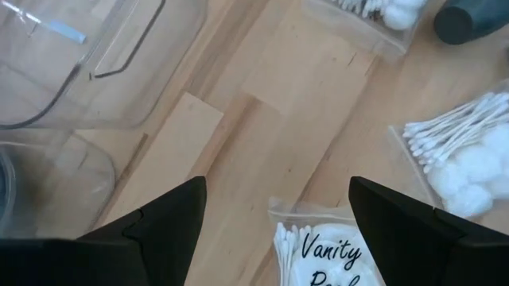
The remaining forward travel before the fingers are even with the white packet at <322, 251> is 5.6 cm.
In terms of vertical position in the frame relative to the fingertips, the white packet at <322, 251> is further down.
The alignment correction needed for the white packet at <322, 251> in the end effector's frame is 3.9 cm to the right and 8.4 cm down.
